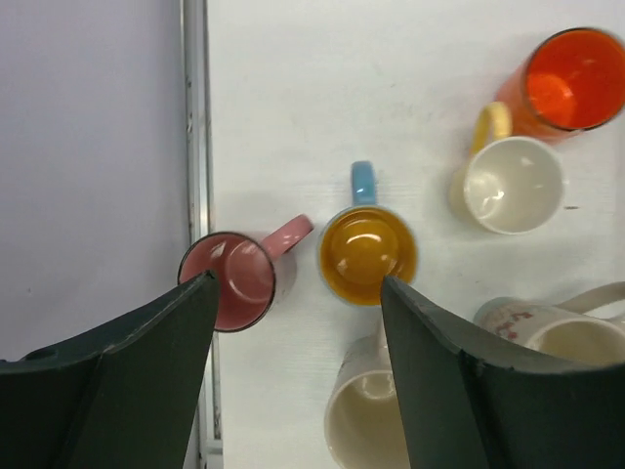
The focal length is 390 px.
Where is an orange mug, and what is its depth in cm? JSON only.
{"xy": [564, 92], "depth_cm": 38.8}
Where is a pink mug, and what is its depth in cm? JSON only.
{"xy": [255, 268], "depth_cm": 43.8}
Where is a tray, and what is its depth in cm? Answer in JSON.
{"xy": [324, 85], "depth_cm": 43.0}
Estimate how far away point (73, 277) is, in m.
0.29
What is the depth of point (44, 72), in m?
0.26
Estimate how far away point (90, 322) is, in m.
0.31
